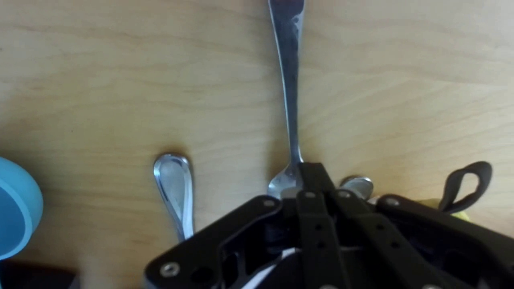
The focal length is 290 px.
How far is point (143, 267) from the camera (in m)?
0.25
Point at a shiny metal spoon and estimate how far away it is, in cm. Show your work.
Location: (172, 167)
Edges: (163, 200), (192, 192)
Apparent size = sqrt((192 - 163)^2 + (200 - 192)^2) = 30 px
Actual size ≈ 2.2 cm
Depth = focal length * actual size / apparent size = 290 * 2.2 / 30 = 21.3 cm
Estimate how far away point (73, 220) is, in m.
0.23
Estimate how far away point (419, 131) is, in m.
0.20
